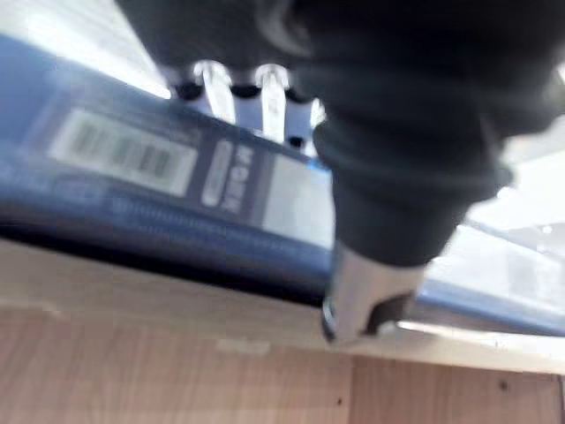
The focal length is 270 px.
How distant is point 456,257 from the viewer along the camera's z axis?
10.9 centimetres

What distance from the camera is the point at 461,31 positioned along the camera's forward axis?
0.04 meters

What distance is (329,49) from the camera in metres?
0.04

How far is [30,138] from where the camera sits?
5.1cm

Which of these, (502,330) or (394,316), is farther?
(502,330)

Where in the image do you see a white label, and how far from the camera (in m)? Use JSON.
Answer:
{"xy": [124, 154], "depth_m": 0.050}

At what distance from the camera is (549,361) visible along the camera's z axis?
0.14 m

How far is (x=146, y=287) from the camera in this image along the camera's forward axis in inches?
2.42

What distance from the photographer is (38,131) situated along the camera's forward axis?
0.05 m

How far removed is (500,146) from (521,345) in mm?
137

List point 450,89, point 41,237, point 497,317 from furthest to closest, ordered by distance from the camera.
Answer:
point 497,317, point 41,237, point 450,89

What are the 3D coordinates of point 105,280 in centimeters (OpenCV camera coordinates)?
(-4.3, 1.5, 6.3)

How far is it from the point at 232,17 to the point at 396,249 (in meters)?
0.05

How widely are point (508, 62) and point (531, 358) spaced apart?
0.17 m

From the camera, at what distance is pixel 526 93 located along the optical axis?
40mm

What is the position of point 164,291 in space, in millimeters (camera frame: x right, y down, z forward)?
(-30, 18, 63)

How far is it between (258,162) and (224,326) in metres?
0.04

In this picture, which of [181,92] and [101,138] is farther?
[181,92]
